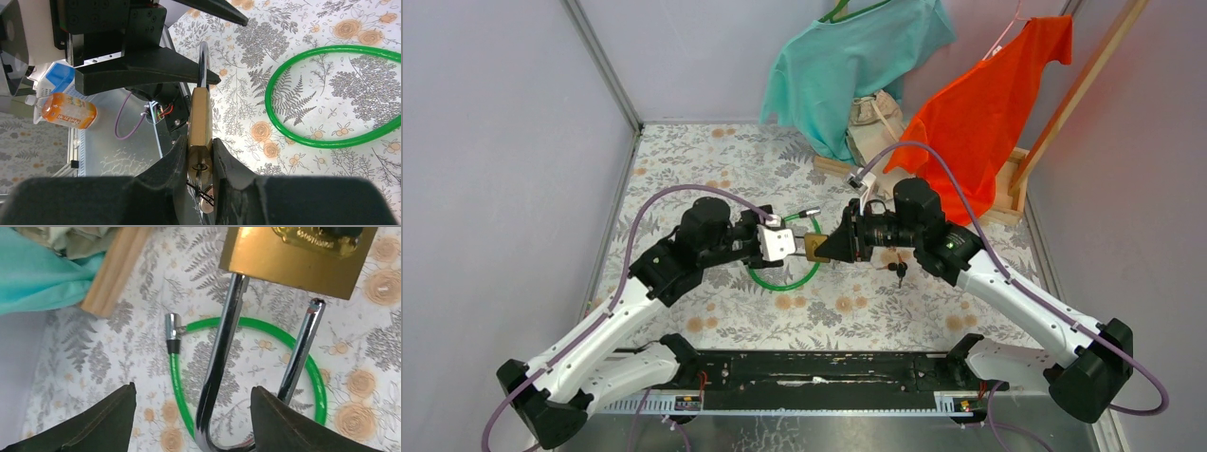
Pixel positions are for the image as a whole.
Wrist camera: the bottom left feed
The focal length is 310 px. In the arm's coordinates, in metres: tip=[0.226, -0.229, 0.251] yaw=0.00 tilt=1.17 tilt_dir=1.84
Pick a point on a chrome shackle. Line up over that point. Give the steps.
Chrome shackle: at (217, 363)
Where the gripper would land: (305, 407)
Gap right in the image ≈ 0.019 m, ignoring height (the point only appears left of the landing spot because of the viewpoint)
Gap up in the image ≈ 0.011 m
Image right, in the arm's axes = (cos(yaw), sin(yaw)) = (cos(0.00), sin(0.00)) = (1.000, 0.000)
Image up, in the arm's axes = (-sin(yaw), cos(yaw)) = (0.000, 1.000)
Move = gap right × image right + gap up × image up = 0.019 × (1.000, 0.000) + 0.011 × (0.000, 1.000) = (0.019, 0.011) m
Target = tip + move = (0.226, -0.229) + (0.019, 0.011) = (0.245, -0.218) m
Distance to move = √(0.019² + 0.011²) = 0.022 m
Lined up before moving (within 0.02 m)? 0.022 ≥ 0.02, so no
